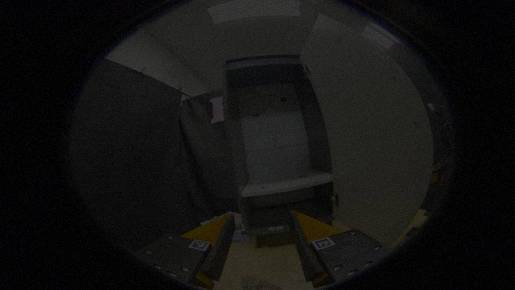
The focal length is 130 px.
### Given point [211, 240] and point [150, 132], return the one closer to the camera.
Point [211, 240]

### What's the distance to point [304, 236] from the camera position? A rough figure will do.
3 inches

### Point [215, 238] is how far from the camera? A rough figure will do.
3 inches

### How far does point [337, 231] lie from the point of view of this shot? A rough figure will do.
3 inches

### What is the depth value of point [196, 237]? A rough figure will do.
3 inches

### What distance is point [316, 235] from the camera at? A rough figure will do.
3 inches

